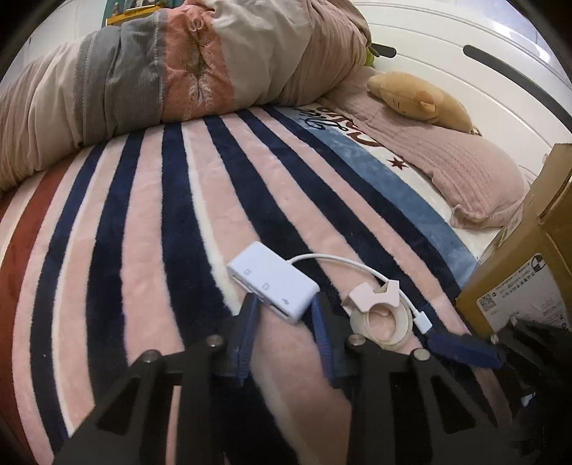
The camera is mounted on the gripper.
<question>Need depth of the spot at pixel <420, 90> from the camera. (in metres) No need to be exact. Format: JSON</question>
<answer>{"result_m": 0.27}</answer>
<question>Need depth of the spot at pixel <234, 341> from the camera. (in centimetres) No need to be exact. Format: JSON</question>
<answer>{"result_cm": 8}</answer>
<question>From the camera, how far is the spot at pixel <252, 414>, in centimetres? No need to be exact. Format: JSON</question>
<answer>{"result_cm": 8}</answer>
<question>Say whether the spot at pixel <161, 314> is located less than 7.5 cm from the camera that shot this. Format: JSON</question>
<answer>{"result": false}</answer>
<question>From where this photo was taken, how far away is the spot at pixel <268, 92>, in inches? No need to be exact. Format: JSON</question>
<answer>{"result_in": 14}</answer>
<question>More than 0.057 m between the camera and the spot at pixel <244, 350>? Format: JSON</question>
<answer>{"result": true}</answer>
